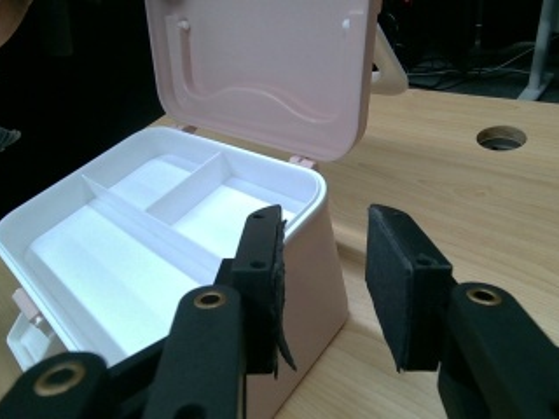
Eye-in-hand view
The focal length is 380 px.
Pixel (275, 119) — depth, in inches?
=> 11.6 in
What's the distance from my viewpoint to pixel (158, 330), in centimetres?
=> 21.1 cm
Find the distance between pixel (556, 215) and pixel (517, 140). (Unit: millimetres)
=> 134 mm
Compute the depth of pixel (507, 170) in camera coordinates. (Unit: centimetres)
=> 37.2 cm
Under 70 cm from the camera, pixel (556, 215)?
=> yes
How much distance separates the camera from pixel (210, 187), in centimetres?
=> 29.0 cm
